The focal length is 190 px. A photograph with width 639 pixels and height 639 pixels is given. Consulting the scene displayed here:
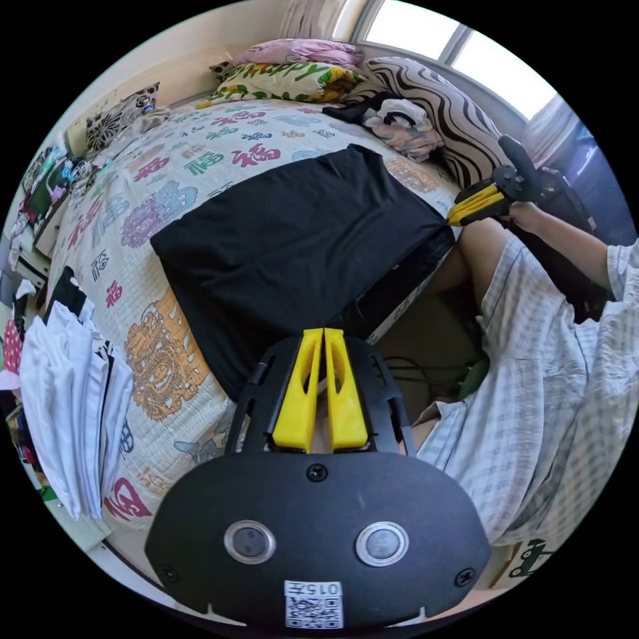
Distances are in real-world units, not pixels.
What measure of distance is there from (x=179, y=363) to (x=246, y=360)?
0.092 m

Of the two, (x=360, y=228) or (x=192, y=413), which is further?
(x=360, y=228)

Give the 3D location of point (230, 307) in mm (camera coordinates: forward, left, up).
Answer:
(196, 103, 21)

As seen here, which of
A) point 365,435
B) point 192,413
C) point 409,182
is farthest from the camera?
point 409,182

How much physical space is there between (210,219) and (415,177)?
496 millimetres

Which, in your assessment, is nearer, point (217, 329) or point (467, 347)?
point (217, 329)

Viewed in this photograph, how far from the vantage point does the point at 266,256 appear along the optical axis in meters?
0.217

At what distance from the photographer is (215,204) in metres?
0.221

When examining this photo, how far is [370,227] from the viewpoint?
10.40 inches

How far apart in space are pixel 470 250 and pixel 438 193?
6.86 inches

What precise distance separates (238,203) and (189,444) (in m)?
0.325

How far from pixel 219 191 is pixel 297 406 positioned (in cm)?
37.2

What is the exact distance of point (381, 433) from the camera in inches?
2.38

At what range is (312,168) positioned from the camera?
0.263 metres

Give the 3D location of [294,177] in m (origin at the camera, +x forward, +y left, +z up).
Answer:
(0.253, 0.047, 0.249)

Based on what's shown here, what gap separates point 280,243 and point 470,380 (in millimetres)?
381

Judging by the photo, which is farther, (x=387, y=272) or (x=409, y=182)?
(x=409, y=182)

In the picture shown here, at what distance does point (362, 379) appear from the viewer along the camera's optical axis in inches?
3.26

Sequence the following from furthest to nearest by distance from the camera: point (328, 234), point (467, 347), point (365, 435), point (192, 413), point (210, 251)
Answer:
point (467, 347) > point (328, 234) > point (210, 251) > point (192, 413) > point (365, 435)

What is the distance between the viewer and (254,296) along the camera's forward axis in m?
0.200

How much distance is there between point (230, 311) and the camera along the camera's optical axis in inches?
7.83

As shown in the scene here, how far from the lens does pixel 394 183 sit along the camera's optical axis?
12.19 inches

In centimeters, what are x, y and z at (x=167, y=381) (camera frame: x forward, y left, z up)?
(17.5, 18.9, -6.8)
